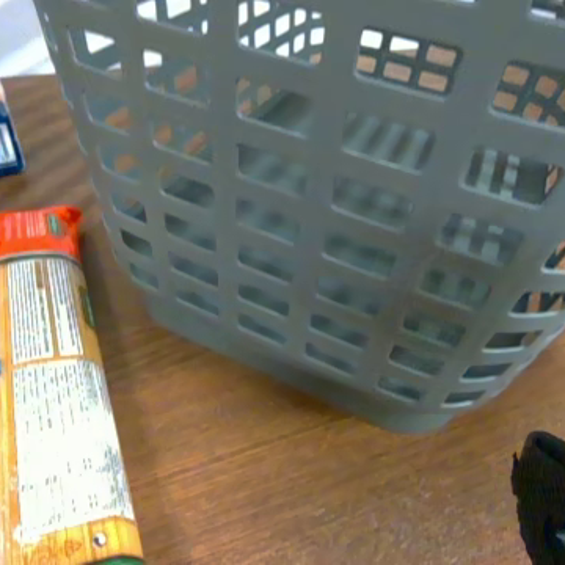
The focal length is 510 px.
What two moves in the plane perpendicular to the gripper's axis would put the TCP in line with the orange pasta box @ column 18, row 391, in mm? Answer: Left 114mm, down 73mm.
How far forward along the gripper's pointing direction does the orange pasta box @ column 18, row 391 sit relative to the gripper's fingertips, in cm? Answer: 11.4cm.
